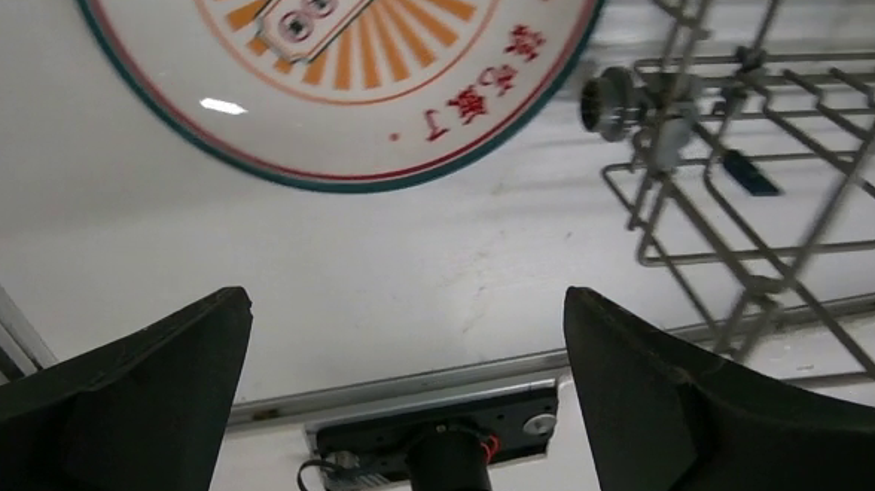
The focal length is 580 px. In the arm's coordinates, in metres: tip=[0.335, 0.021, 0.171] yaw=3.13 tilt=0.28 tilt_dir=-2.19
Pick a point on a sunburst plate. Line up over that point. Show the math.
Sunburst plate: at (334, 5)
Where the gripper would land: (361, 84)
Error right in the image ≈ -0.008 m
Error up in the image ≈ 0.034 m
Image right, in the arm's axes = (cos(yaw), sin(yaw)) = (cos(3.13), sin(3.13)) = (-1.000, 0.012)
Image up, in the arm's axes = (-sin(yaw), cos(yaw)) = (-0.012, -1.000)
Move = error right × image right + error up × image up = -0.008 × (-1.000, 0.012) + 0.034 × (-0.012, -1.000) = (0.008, -0.034) m
Goal = tip + move = (0.335, 0.021) + (0.008, -0.034) = (0.343, -0.013) m
Distance to move = √(0.008² + (-0.034)²) = 0.035 m
Lined up before the move (within 0.02 m)? 0.035 ≥ 0.02, so no
